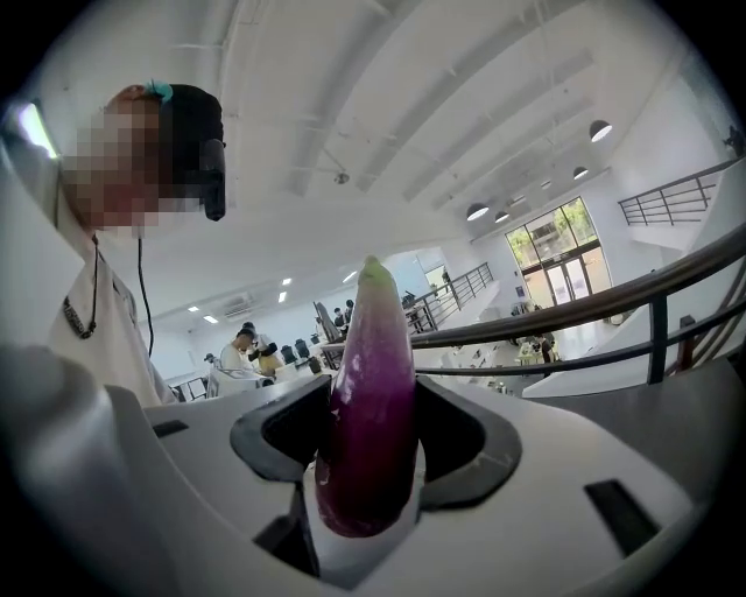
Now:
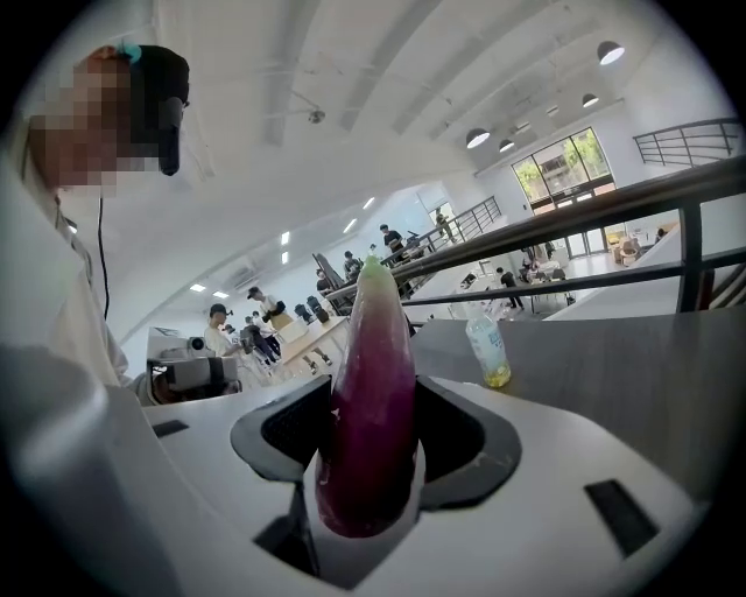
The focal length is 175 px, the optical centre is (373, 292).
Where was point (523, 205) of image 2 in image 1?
[515, 272]
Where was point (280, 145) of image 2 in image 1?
[302, 194]
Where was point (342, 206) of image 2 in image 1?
[348, 261]
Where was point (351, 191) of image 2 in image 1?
[359, 249]
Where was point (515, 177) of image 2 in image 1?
[508, 244]
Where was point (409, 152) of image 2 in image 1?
[415, 218]
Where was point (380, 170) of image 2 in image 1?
[387, 233]
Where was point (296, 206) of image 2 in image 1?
[307, 255]
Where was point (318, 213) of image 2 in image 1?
[326, 265]
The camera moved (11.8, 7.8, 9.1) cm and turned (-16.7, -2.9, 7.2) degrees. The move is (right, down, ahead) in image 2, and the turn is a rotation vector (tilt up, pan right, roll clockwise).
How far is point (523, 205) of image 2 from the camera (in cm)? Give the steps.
Match in image 1: (515, 272)
Lens distortion: too large to triangulate
Estimated depth ≈ 480.8 cm
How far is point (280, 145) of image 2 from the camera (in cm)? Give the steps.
Match in image 1: (302, 194)
Lens distortion: too large to triangulate
Estimated depth ≈ 219.8 cm
